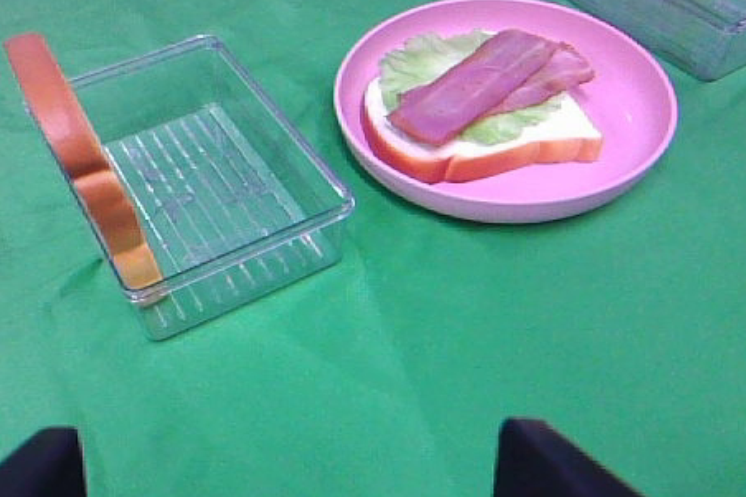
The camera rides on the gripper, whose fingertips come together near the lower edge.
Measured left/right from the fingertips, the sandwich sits 4.8 inches to the right.
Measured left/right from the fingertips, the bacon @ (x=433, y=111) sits 3.8 inches to the right.
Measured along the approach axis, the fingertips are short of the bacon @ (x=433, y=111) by 15.7 inches.
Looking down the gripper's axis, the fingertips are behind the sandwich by 15.7 inches.
